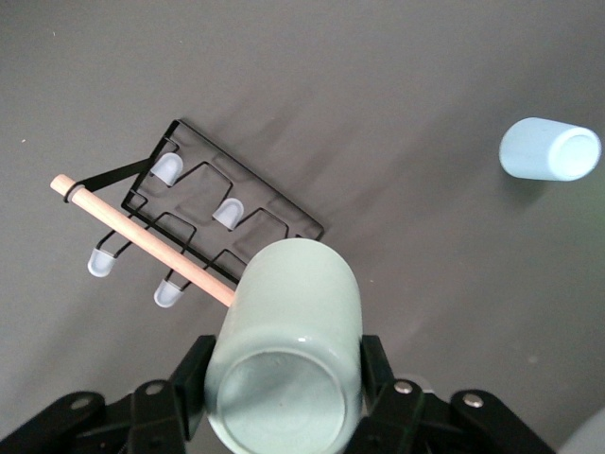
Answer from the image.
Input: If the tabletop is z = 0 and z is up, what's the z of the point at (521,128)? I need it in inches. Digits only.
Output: 0.6
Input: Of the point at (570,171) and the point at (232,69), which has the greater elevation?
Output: point at (570,171)
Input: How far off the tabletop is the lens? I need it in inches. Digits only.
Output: 18.0
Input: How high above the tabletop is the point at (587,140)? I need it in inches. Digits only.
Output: 3.3
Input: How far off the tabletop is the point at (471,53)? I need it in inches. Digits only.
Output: 0.0
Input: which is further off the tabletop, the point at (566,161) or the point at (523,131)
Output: point at (566,161)
